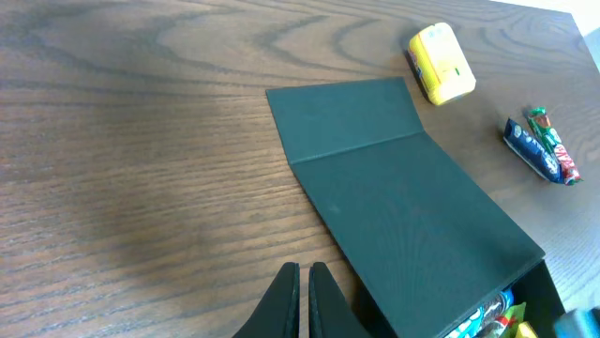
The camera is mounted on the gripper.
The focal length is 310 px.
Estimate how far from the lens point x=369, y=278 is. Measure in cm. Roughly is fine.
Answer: about 23 centimetres
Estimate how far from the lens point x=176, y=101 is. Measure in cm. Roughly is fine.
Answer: about 26 centimetres
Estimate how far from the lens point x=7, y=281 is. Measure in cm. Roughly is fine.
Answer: about 18 centimetres
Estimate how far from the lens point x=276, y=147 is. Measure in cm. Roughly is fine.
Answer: about 29 centimetres
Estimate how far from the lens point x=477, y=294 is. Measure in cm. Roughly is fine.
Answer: about 24 centimetres
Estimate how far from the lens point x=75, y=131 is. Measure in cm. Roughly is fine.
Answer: about 22 centimetres
